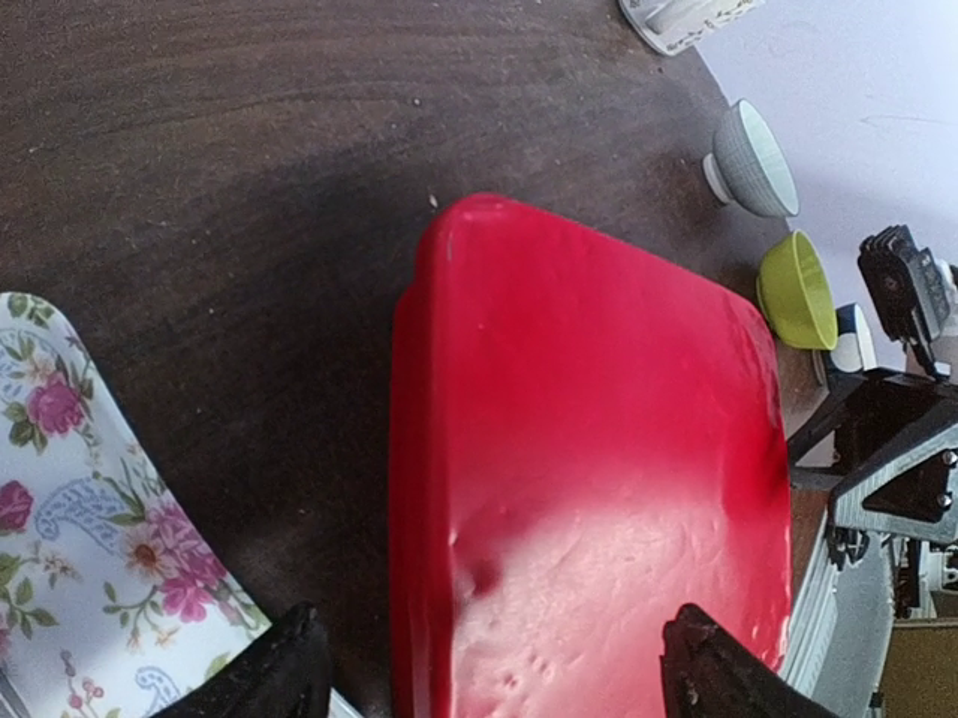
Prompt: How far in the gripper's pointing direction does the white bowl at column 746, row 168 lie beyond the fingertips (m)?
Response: Approx. 0.315 m.

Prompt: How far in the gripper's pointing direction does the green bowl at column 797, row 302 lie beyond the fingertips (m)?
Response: Approx. 0.287 m.

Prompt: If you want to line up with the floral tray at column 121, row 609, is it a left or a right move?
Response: The answer is left.

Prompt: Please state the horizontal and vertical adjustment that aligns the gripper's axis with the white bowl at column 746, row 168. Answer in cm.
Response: Go 19.7 cm to the right and 9.4 cm up.

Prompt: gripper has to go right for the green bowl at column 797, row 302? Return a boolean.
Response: true

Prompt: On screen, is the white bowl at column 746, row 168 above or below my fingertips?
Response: In the 2D image, the white bowl at column 746, row 168 is above the fingertips.

